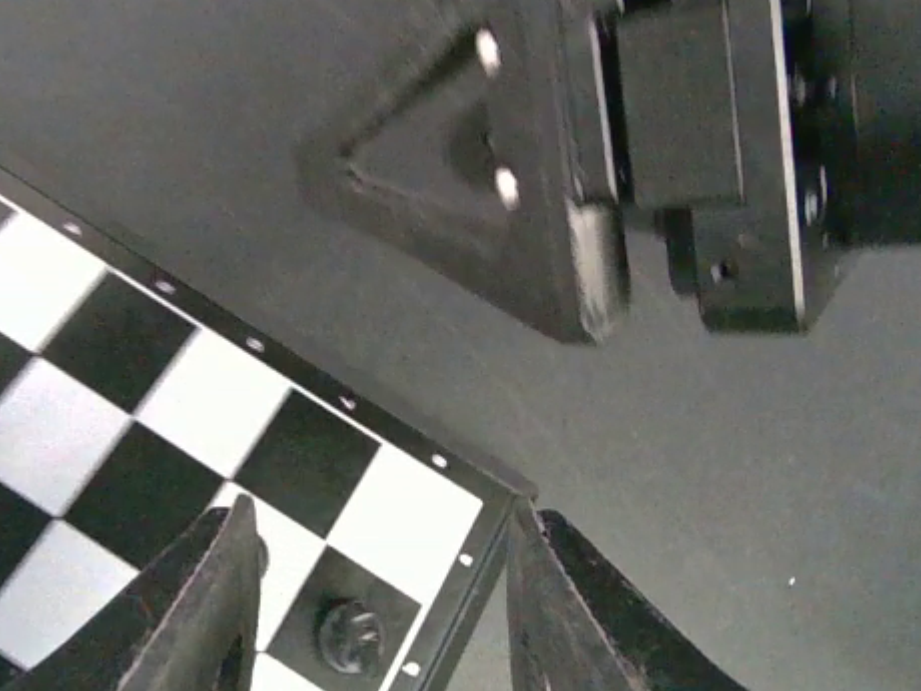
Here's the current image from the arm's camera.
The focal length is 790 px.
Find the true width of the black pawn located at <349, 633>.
0.7 inches
